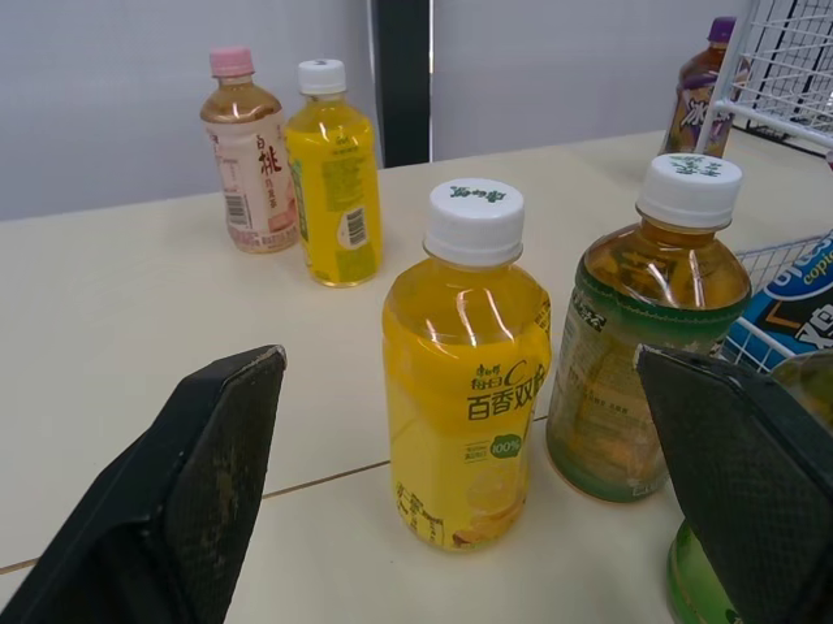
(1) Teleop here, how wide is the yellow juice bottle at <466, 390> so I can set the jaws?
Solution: About 2.3 inches, judging by the image.
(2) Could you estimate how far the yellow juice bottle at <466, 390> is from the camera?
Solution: Depth: 6.6 inches.
